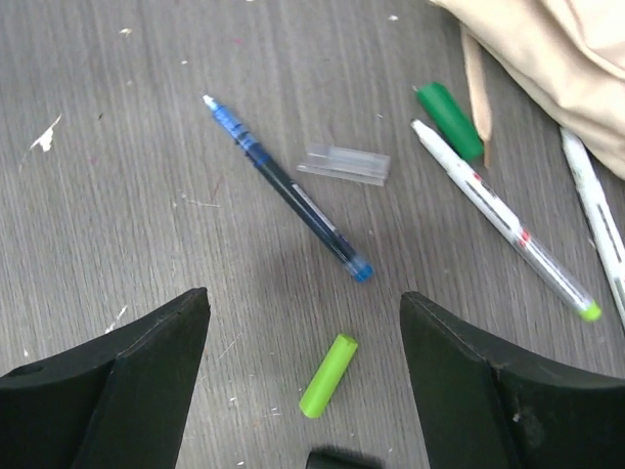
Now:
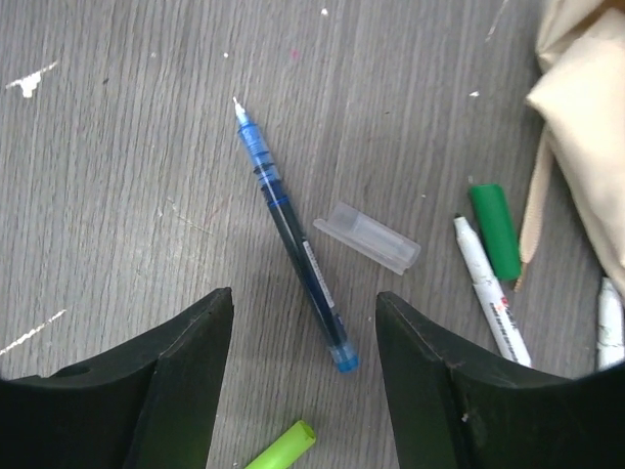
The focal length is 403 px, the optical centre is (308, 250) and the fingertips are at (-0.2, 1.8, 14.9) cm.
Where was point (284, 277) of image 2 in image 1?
[288, 220]
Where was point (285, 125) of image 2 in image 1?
[248, 99]
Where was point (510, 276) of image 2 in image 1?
[475, 154]
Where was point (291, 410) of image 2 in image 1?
[331, 329]
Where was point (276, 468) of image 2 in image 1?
[333, 376]
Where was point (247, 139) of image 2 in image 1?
[220, 120]
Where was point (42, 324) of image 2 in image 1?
[113, 322]
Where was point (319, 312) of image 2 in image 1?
[325, 238]
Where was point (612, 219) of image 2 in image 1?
[537, 71]
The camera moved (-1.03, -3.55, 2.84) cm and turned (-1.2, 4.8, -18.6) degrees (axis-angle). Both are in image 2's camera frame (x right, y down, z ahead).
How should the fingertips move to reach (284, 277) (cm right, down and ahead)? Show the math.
Match in image 1: (288, 220)
Lens distortion: small
Without the rotation = (288, 220) rotated by (1.2, -4.8, 18.6) degrees = (267, 201)
Disparity in y = 201 - 277 = -76 px
Pixels from centre = 201 - 250 = -49 px
Depth = (focal length * move down - pixels from centre * move ahead) / disparity = (403 * (-3.55) - (-49) * 2.84) / (-76) = (-1430.65 - (-139.16)) / (-76) = -1291.49 / (-76) = 17.0 cm
Right of the camera = (x - centre x) * depth / focal length = (284 - 308) * 17.0 / 403 = -1.0 cm
Down from the camera = (y - centre y) * depth / focal length = (277 - 250) * 17.0 / 403 = 1.1 cm
From the fingertips = (right, down, depth) - fingertips = (-1.0, 1.1, 17.0) - (-0.2, 1.8, 14.9) = (-0.8, -0.7, 2.1) cm
Would the fingertips close on that exact spot? no
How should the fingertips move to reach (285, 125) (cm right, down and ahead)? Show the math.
Match in image 1: (248, 99)
Lens distortion: small
Without the rotation = (248, 99) rotated by (1.2, -4.8, 18.6) degrees = (267, 71)
Disparity in y = 71 - 125 = -54 px
Pixels from centre = 71 - 250 = -179 px
Depth = (focal length * move down - pixels from centre * move ahead) / disparity = (403 * (-3.55) - (-179) * 2.84) / (-54) = (-1430.65 - (-508.36)) / (-54) = -922.29 / (-54) = 17.1 cm
Right of the camera = (x - centre x) * depth / focal length = (285 - 308) * 17.1 / 403 = -1.0 cm
Down from the camera = (y - centre y) * depth / focal length = (125 - 250) * 17.1 / 403 = -5.3 cm
From the fingertips = (right, down, depth) - fingertips = (-1.0, -5.3, 17.1) - (-0.2, 1.8, 14.9) = (-0.8, -7.1, 2.2) cm
Would the fingertips close on that exact spot? no
